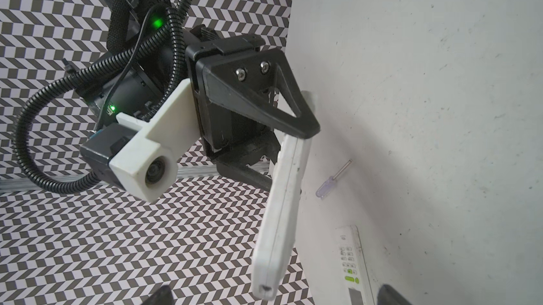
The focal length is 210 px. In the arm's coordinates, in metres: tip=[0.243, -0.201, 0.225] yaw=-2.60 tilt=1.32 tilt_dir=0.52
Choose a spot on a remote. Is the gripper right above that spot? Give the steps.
Remote: at (280, 220)
Where the gripper would land: right of the picture
Offset right in the picture ≈ -0.026 m
Offset up in the picture ≈ 0.015 m
Picture right, in the arm's axes = (cos(yaw), sin(yaw)) = (cos(-2.60), sin(-2.60)) = (-0.857, -0.516)
Picture up, in the arm's axes = (-sin(yaw), cos(yaw)) = (0.516, -0.857)
Move = offset right × picture right + offset up × picture up = -0.026 × (-0.857, -0.516) + 0.015 × (0.516, -0.857) = (0.030, 0.001) m
Goal = tip + move = (0.243, -0.201) + (0.030, 0.001) = (0.273, -0.200) m
Distance to move = √(0.030² + 0.001²) = 0.030 m
Lined up (within 0.02 m)? 0.030 ≥ 0.02, so no
